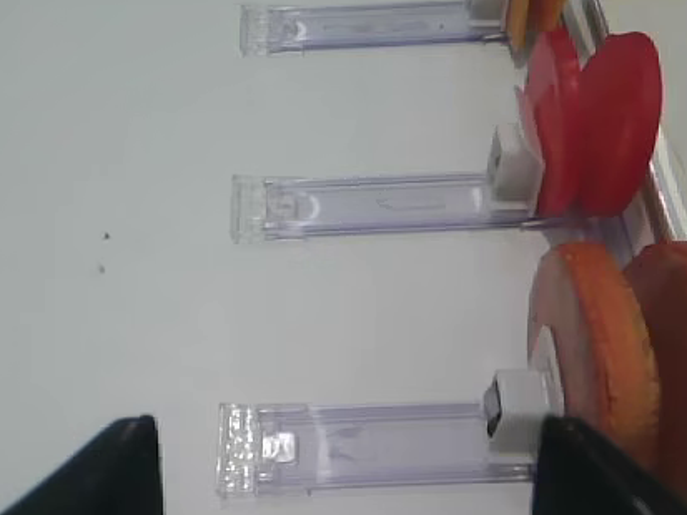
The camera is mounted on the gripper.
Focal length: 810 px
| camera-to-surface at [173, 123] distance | 442 mm |
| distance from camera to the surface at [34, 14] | 501 mm |
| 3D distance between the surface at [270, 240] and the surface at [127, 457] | 293 mm |
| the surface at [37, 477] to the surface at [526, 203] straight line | 247 mm |
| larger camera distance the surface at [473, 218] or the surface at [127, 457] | the surface at [473, 218] |
